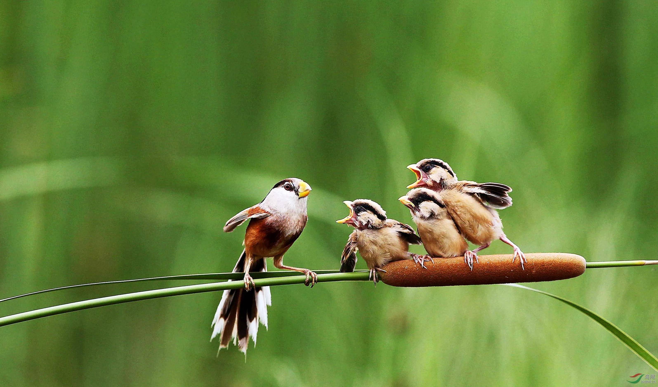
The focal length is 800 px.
Prompt: how wide would u say the brown cattail seed head at 484,270 is
Response: 2.6 cm.

Prompt: Roughly how long would you say the brown cattail seed head at 484,270 is?
Response: 19.0 cm.

Prompt: How far is the brown cattail seed head at 484,270 from me, looking through this camera?
Response: 73.5 cm.

